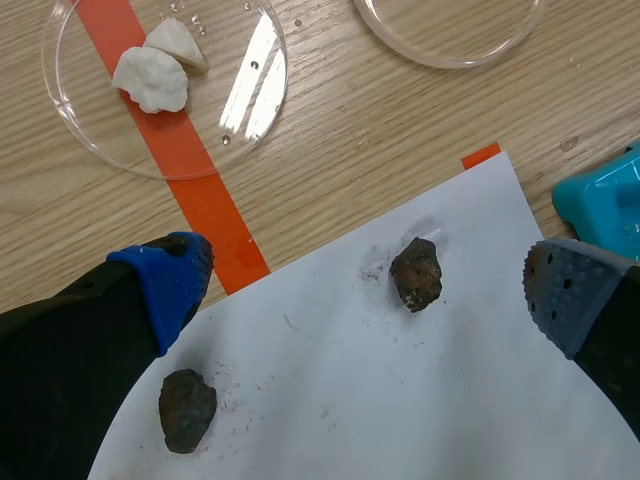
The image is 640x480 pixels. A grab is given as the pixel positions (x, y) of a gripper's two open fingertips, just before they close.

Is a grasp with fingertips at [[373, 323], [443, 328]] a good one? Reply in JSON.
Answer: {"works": false, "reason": "slips"}

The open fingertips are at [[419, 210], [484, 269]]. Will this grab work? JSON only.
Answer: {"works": false, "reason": "slips"}

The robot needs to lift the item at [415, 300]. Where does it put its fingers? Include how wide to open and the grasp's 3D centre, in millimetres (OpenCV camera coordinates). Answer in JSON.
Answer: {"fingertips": [[364, 262], [452, 281]], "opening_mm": 39, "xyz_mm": [36, 10, 164]}

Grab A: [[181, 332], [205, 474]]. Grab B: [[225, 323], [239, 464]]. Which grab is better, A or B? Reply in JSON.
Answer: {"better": "A", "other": "slips"}

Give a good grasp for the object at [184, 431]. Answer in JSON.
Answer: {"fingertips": [[138, 416], [244, 391]]}

